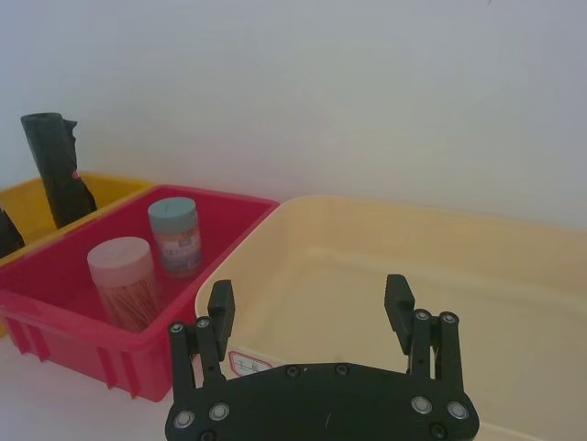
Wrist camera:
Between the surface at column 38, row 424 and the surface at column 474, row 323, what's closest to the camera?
surface at column 38, row 424
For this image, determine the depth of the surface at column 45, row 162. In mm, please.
405
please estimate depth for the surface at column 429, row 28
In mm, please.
332
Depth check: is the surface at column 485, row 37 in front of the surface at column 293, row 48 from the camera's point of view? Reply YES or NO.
YES
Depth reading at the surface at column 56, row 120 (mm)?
382
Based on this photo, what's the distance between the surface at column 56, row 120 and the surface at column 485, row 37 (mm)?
439
